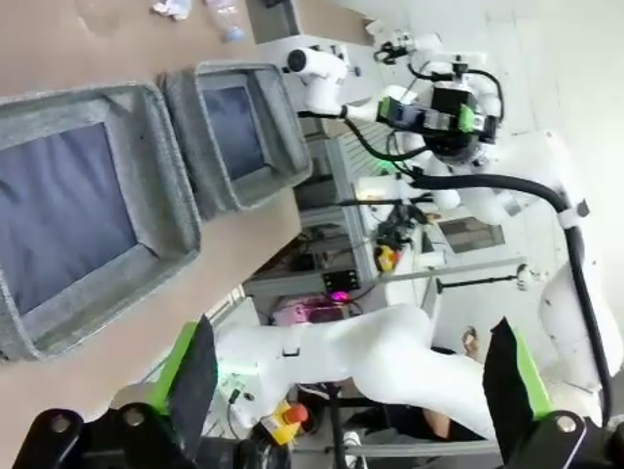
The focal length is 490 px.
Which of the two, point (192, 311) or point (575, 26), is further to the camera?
point (575, 26)

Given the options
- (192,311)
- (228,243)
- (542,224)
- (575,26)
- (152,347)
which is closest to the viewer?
(152,347)

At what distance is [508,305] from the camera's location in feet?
9.241

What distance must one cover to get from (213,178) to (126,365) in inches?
10.79

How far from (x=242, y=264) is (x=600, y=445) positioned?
2.462ft

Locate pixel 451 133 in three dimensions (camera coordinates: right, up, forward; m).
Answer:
(0.187, 0.135, 0.634)

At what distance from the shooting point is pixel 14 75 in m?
0.431

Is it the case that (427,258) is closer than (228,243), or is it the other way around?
(228,243)

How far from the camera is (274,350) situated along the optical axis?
88.5 cm

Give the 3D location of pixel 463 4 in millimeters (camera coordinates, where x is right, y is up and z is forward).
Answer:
(815, 1233, 2370)

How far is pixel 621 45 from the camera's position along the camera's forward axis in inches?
84.96

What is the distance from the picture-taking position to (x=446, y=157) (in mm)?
664

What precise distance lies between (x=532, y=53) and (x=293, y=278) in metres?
1.732

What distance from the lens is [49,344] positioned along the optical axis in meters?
0.399

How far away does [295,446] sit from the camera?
1164 millimetres

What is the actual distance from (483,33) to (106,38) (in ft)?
7.666

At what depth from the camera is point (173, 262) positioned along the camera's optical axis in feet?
1.913

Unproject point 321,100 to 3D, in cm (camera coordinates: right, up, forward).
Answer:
(2.7, 39.6, 142.8)

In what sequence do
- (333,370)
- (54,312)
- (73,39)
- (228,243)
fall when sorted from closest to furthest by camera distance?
(54,312) < (73,39) < (228,243) < (333,370)

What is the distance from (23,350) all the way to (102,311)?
13.0cm

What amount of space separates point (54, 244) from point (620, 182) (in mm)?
2811

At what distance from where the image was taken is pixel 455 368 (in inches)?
30.05

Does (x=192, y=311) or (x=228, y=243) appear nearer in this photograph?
(x=192, y=311)
